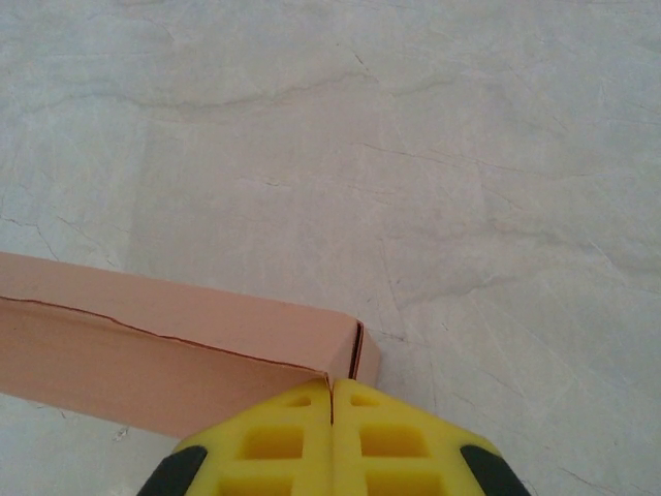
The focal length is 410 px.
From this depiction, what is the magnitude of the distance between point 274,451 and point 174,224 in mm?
218

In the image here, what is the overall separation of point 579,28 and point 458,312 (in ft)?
0.707

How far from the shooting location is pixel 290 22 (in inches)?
12.61

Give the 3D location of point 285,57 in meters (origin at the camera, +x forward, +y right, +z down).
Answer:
(0.306, -0.030, -0.145)

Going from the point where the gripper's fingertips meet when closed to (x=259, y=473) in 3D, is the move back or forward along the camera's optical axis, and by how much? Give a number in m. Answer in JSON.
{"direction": "back", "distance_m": 0.034}

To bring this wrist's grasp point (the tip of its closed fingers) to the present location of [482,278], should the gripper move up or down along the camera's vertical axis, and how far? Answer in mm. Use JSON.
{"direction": "up", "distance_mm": 19}

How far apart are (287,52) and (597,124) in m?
0.217

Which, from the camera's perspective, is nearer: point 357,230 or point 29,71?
point 357,230

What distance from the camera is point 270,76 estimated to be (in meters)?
0.301

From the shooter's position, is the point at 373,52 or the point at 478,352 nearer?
the point at 478,352

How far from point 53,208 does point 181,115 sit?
11.3 centimetres

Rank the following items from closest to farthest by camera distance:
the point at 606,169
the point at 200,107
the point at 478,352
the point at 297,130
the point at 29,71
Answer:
the point at 478,352, the point at 606,169, the point at 297,130, the point at 200,107, the point at 29,71

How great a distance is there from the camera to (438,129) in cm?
25.8

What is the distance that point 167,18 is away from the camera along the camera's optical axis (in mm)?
349

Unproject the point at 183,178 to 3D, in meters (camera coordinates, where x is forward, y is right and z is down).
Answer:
(0.278, -0.098, -0.049)

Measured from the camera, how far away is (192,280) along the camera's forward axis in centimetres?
24.7

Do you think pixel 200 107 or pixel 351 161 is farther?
pixel 200 107

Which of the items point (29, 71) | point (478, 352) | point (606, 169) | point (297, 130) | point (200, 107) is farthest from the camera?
point (29, 71)

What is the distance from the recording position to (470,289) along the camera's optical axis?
0.709 feet

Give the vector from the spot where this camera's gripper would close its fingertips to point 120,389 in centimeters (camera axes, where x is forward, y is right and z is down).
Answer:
(2.1, -6.0, 0.4)

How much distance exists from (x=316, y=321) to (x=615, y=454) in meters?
0.163

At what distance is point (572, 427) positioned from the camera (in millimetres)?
184

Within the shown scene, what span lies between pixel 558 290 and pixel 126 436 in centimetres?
24.1

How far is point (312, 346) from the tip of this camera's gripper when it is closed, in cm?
1.4

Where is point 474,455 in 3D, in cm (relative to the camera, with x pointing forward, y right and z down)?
(6.1, 2.3, 3.1)

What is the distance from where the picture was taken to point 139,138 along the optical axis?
29.9 centimetres

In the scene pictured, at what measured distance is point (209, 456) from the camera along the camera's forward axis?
62mm
